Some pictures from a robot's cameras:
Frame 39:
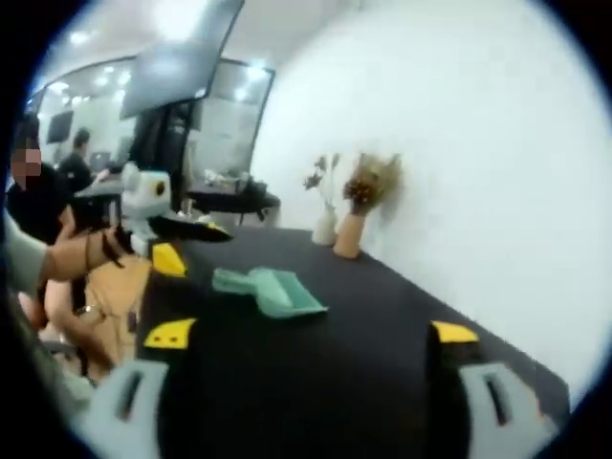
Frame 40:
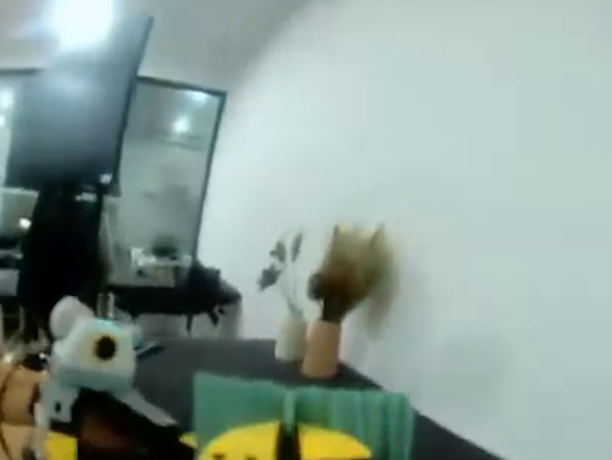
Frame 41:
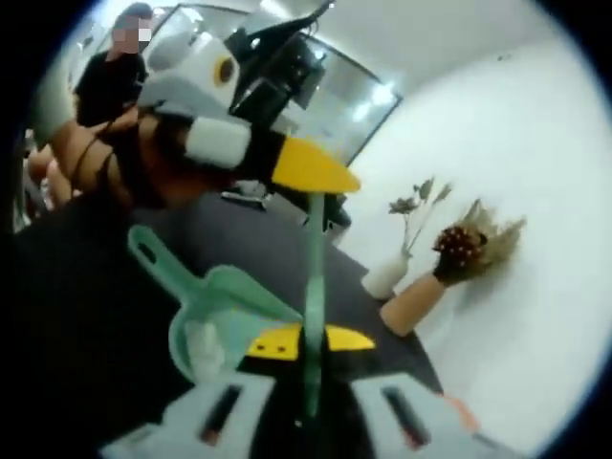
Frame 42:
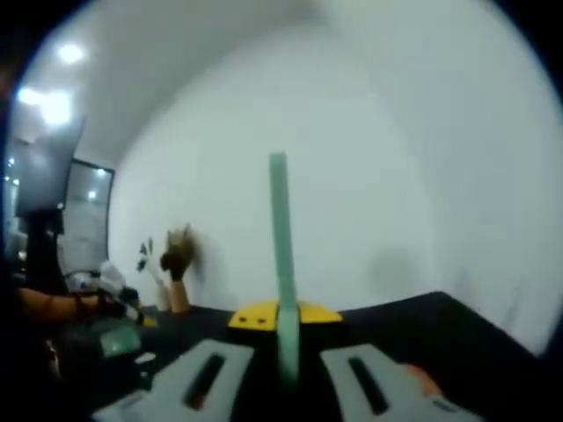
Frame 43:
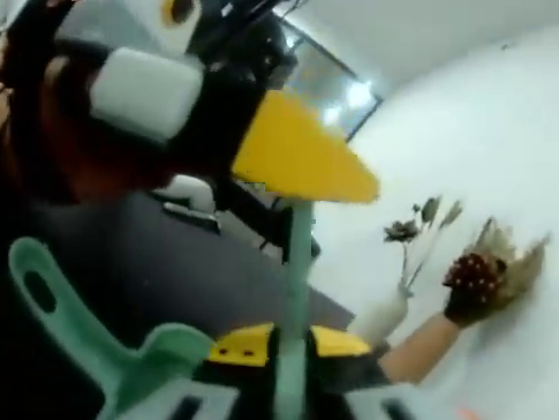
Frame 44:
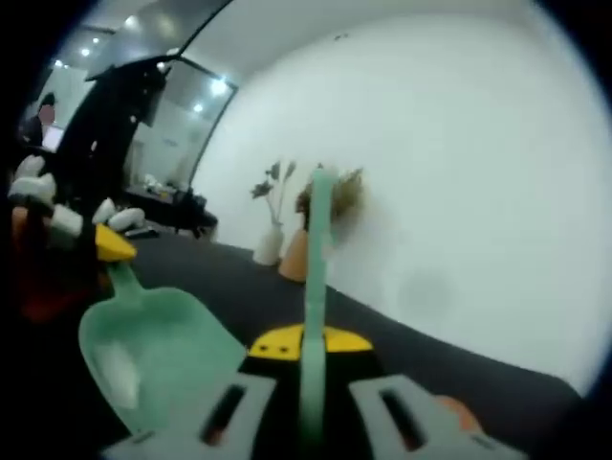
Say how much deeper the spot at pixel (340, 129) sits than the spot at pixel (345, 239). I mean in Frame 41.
93.9 cm
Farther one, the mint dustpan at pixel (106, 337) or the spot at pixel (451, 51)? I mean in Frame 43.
The spot at pixel (451, 51)
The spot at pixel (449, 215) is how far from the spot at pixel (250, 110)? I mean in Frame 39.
250.2 cm
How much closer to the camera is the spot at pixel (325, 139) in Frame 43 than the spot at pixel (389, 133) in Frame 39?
58.8 cm
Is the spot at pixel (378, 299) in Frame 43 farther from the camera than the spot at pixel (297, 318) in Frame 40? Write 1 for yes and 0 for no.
0
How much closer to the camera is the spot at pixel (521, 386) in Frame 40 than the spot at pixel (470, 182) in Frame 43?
17.5 cm
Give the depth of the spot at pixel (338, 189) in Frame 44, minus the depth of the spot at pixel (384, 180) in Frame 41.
-62.9 cm
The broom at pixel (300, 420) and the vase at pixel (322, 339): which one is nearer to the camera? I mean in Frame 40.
The broom
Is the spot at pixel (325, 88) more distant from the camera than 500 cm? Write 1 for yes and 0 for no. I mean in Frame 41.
0
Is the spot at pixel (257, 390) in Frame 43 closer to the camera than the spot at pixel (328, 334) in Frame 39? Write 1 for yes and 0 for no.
1
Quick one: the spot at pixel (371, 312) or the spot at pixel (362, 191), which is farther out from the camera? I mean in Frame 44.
The spot at pixel (362, 191)
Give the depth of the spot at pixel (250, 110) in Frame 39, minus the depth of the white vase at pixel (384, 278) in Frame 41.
167.9 cm
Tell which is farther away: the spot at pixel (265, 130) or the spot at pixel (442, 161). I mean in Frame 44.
The spot at pixel (265, 130)
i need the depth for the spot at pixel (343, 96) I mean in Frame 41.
204.0 cm
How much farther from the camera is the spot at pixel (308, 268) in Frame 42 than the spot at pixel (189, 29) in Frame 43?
43.9 cm
